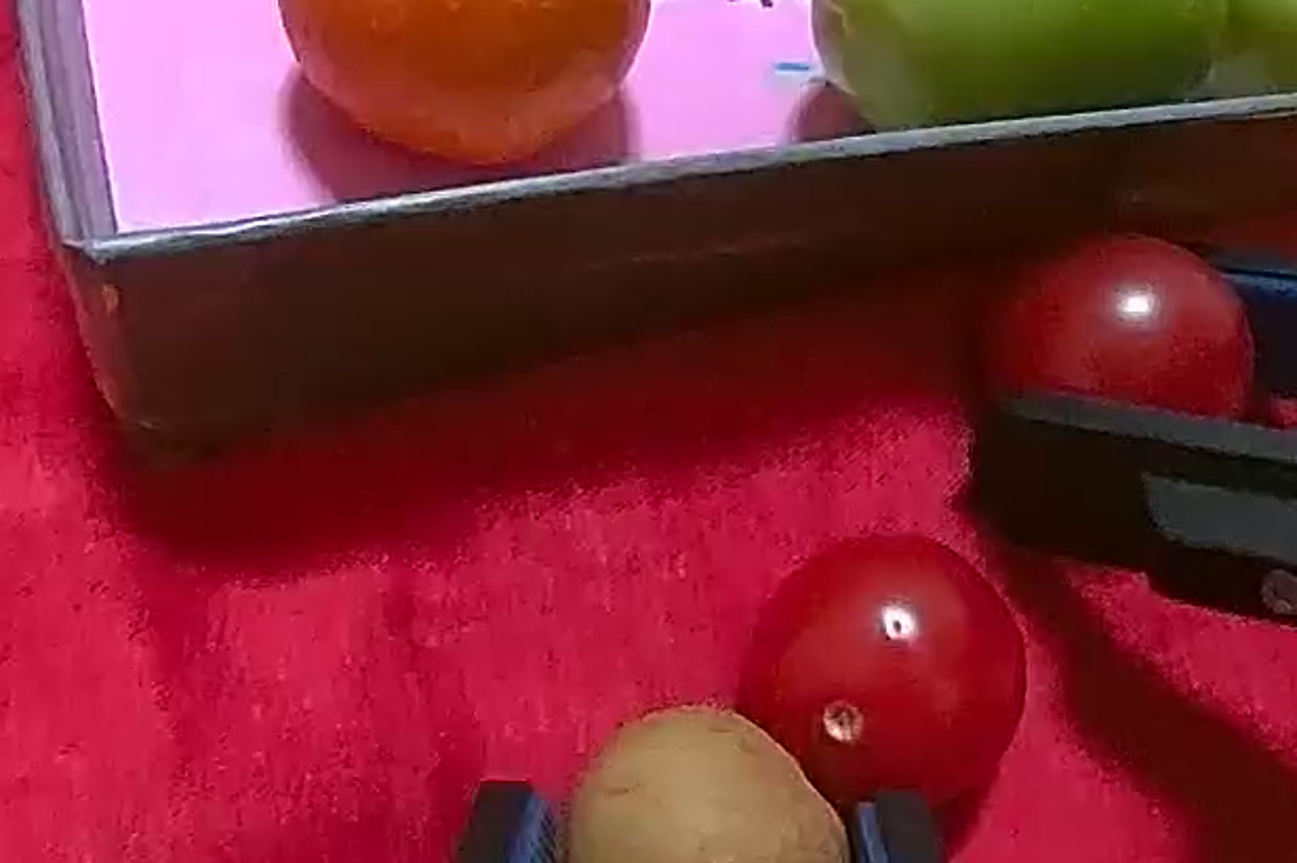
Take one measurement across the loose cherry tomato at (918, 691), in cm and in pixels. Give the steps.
Real size ≈ 2.8 cm
Endpoints: (775, 596), (1008, 751)
Size in pixels = sqrt((1008 - 775)^2 + (751 - 596)^2) = 280 px
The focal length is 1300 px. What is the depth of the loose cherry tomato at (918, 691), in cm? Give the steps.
Depth = focal length * real size / size in pixels = 1300 * 2.8 / 280 = 13.0 cm
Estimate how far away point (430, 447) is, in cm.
13.5
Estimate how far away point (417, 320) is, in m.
0.124
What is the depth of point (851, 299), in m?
0.155
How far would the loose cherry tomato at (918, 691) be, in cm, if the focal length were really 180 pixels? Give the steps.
Depth = focal length * real size / size in pixels = 180 * 2.8 / 280 = 1.8 cm
